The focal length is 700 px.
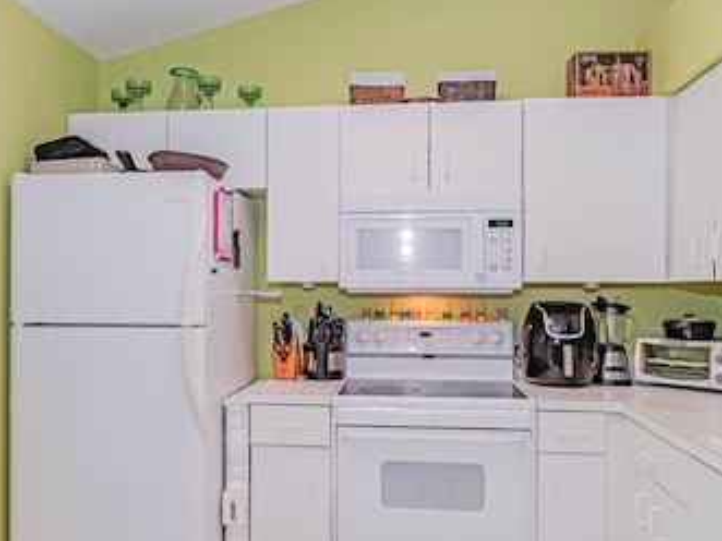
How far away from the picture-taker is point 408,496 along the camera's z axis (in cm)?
255

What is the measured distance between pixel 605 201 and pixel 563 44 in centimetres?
83

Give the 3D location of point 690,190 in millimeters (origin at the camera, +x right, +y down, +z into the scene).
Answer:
(1210, -288, 2686)

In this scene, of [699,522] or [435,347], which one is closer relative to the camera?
[699,522]

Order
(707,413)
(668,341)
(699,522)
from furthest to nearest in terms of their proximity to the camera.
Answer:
(668,341)
(707,413)
(699,522)

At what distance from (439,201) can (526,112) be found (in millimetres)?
495

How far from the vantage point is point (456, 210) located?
9.37 feet

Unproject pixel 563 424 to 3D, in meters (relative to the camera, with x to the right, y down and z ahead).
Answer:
(0.72, 0.56, 2.54)

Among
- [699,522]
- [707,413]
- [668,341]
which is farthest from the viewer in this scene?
[668,341]

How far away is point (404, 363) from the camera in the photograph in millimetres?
3112

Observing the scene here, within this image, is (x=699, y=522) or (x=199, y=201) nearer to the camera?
(x=699, y=522)

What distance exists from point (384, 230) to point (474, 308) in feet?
2.01

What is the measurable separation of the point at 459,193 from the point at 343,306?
0.76 metres

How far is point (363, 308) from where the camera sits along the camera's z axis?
323 centimetres

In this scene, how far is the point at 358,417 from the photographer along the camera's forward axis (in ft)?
8.40

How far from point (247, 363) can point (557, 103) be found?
1668mm

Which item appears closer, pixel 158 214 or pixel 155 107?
pixel 158 214

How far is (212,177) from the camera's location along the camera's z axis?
2748 mm

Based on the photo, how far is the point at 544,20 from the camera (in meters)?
3.25

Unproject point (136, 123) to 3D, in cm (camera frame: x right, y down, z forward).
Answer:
(-97, -63, 299)

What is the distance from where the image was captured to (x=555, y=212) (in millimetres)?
2862

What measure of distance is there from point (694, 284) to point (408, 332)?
49.5 inches

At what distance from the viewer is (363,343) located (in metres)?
3.14
